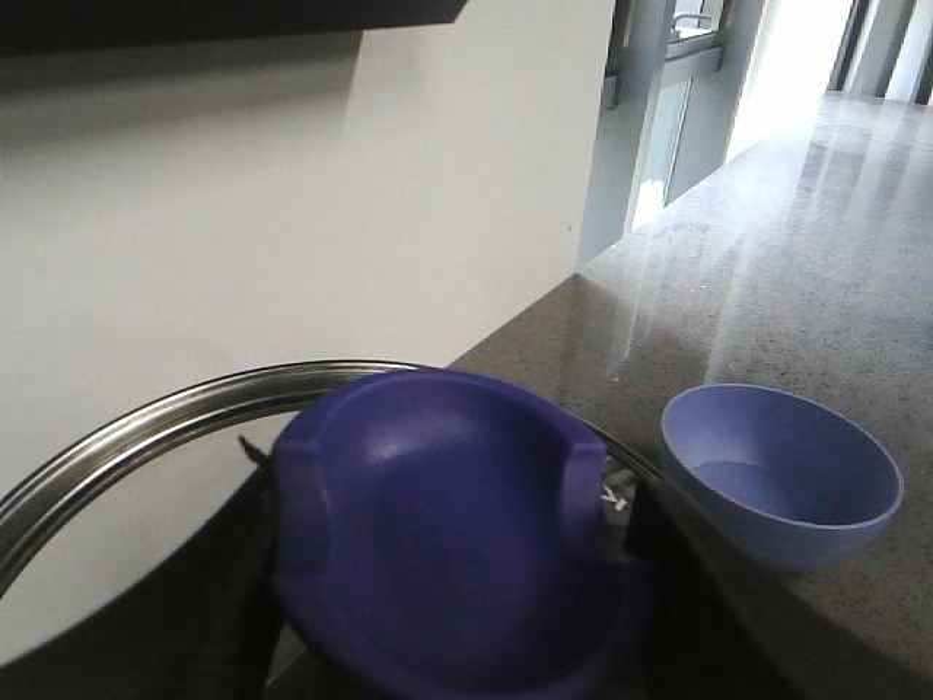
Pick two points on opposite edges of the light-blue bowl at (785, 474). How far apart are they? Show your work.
True size: about 14.7 cm
Edges: (700, 387), (861, 547)
Apparent size = sqrt((861 - 700)^2 + (547 - 387)^2) = 227 px
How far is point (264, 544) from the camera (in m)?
0.085
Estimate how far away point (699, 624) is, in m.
0.075
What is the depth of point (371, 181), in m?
0.467
